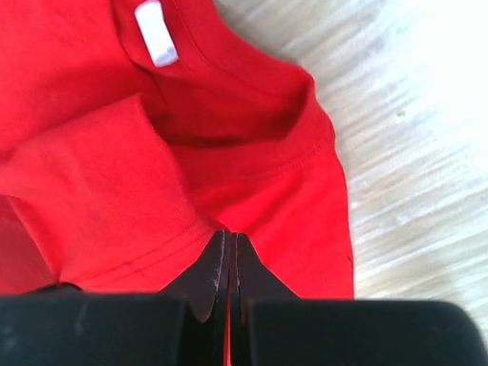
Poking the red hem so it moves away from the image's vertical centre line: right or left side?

right

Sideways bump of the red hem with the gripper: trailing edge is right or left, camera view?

right

